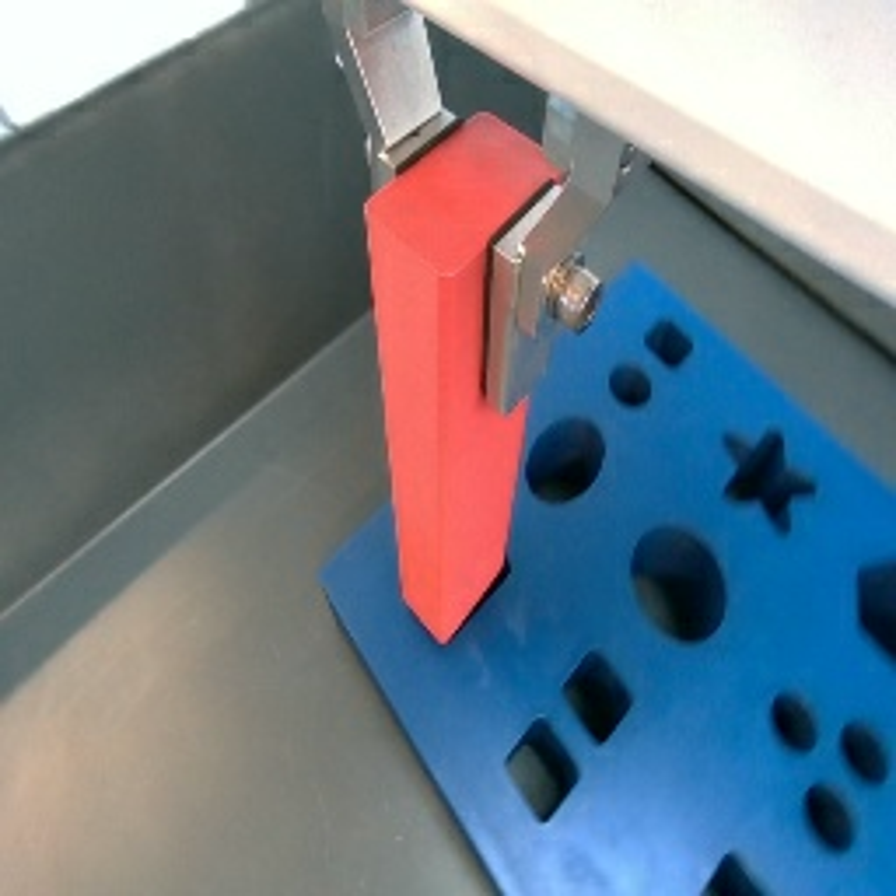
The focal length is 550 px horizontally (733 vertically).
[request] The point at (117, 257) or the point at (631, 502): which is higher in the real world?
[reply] The point at (117, 257).
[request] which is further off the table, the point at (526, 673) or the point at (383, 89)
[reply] The point at (383, 89).
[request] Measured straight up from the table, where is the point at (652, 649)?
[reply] Approximately 5.0 centimeters.
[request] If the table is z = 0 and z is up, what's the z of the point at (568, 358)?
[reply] Approximately 5.0 centimeters.
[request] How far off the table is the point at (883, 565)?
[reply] Approximately 4.7 centimeters.
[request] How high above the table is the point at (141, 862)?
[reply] Approximately 0.0 centimeters.
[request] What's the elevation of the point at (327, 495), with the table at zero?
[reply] Approximately 0.0 centimeters.
